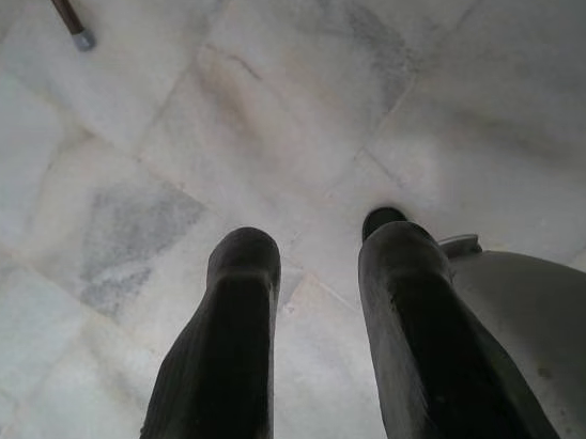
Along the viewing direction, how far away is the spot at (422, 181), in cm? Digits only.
59.0
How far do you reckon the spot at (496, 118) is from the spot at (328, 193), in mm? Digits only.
234
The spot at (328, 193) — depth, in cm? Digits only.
60.6
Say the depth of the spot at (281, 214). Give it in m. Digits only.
0.617
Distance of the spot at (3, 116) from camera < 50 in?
yes
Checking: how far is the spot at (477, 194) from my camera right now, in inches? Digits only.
23.0
